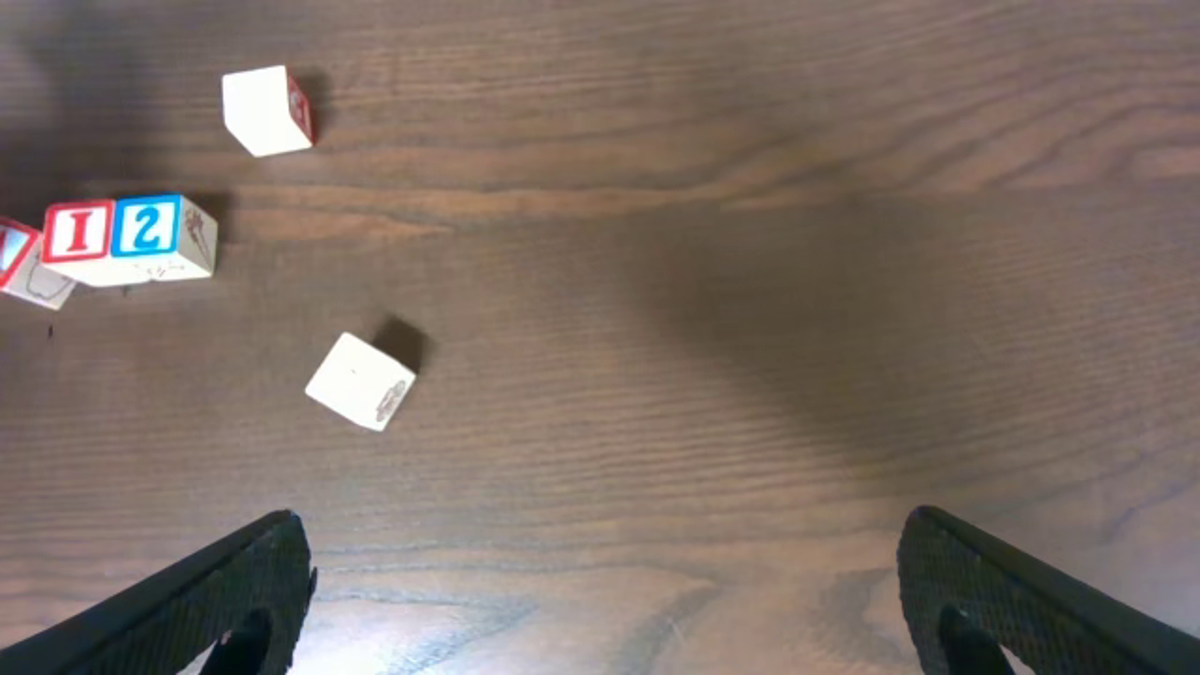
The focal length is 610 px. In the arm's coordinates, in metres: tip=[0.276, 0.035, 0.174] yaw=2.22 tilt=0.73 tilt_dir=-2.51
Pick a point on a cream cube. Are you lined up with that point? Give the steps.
Cream cube: pixel (30, 282)
Spot straight below the gripper: (589, 534)
Gap right in the picture ≈ -0.262 m
Gap up in the picture ≈ 0.111 m
Picture right, in the arm's axes = (cos(yaw), sin(yaw)) = (cos(2.22), sin(2.22)) = (-0.605, 0.797)
Picture up, in the arm's axes = (-sin(yaw), cos(yaw)) = (-0.797, -0.605)
Move = gap right · picture right + gap up · picture up = -0.262 · (-0.605, 0.797) + 0.111 · (-0.797, -0.605) = (0.070, -0.276) m
New position = tip + move = (0.276, 0.035) + (0.070, -0.276) = (0.346, -0.241) m
Distance to move = √(0.070² + (-0.276)²) = 0.285 m
Lined up (within 0.02 m)? 0.285 ≥ 0.02, so no
